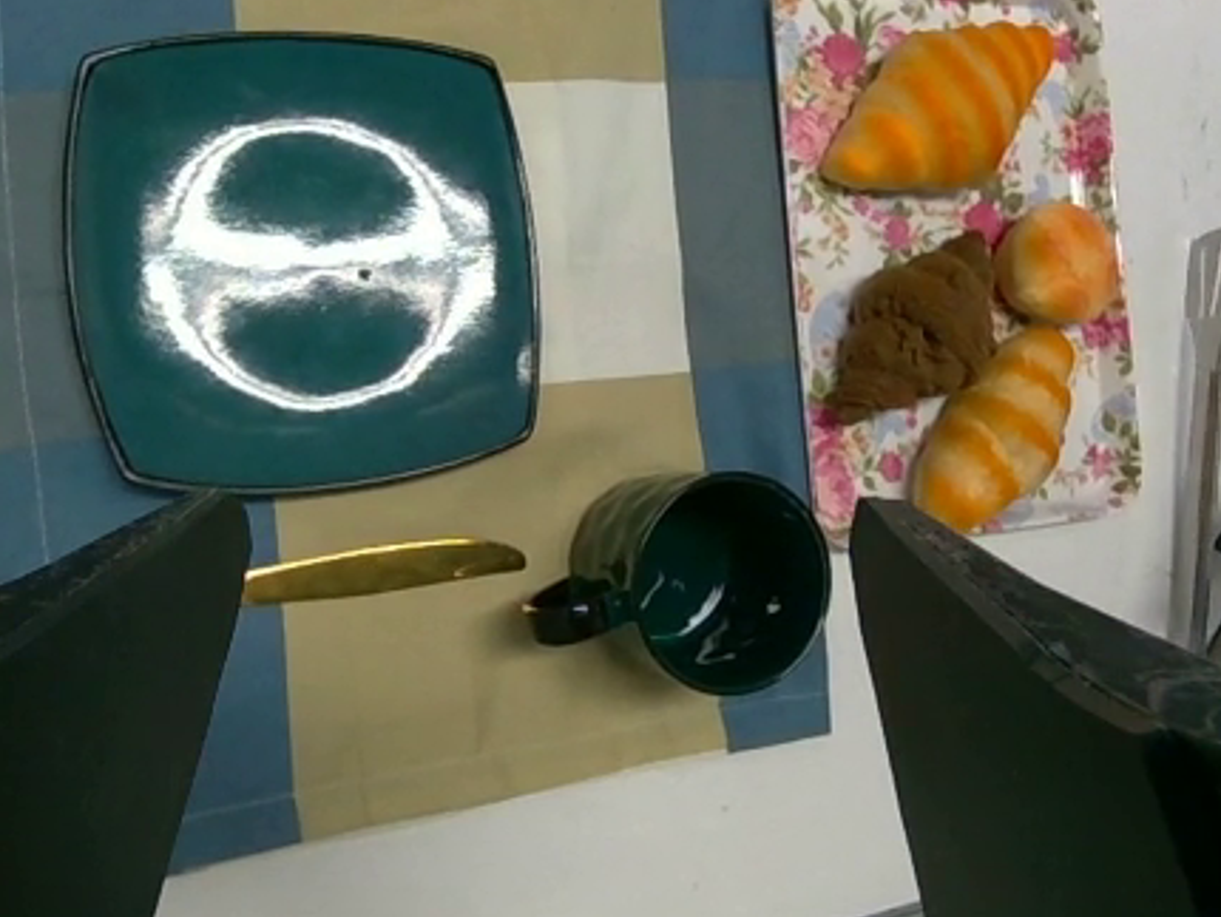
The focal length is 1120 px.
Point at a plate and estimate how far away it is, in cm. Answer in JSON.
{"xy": [302, 259], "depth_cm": 44.9}
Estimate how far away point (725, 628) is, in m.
0.49
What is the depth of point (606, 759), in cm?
50.1
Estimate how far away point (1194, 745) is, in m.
0.07
